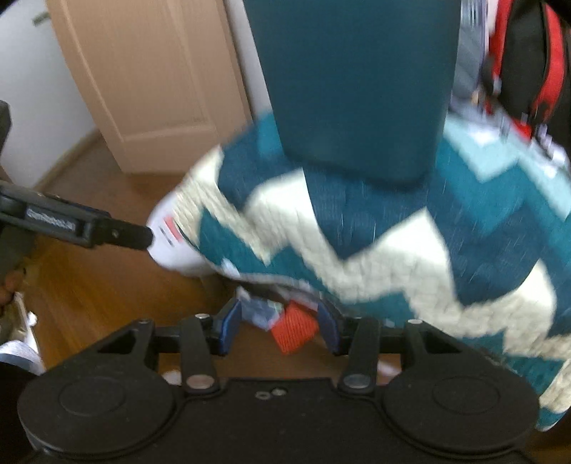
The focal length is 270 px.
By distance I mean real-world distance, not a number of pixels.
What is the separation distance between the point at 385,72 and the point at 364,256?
18.2 centimetres

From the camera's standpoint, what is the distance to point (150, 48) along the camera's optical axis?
0.60m

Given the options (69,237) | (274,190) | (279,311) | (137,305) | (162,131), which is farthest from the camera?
(162,131)

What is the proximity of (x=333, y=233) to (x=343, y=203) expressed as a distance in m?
0.04

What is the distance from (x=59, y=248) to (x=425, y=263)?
1388 millimetres

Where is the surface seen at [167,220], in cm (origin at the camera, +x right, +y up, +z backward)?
(-29.2, 5.7, -62.8)

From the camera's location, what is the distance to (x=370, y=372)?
60 millimetres

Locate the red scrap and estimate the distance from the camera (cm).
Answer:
(294,330), 57.5 cm

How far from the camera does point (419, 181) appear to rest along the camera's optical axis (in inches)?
10.41

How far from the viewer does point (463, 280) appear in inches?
8.37

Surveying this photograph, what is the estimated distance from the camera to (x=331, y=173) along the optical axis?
30.0cm

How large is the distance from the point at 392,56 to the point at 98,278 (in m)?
1.02

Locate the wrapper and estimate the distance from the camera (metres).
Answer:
(259, 311), 0.587 metres

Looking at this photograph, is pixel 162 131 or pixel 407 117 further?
pixel 162 131

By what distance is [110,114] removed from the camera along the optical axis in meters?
0.86

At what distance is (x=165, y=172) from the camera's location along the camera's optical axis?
42.78 inches

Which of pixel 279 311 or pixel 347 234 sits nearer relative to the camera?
pixel 347 234

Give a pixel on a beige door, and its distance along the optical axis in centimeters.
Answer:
(150, 82), 71.5 centimeters

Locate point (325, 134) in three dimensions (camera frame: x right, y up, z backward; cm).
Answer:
(4.6, 11.4, -26.2)

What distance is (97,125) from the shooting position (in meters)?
0.93
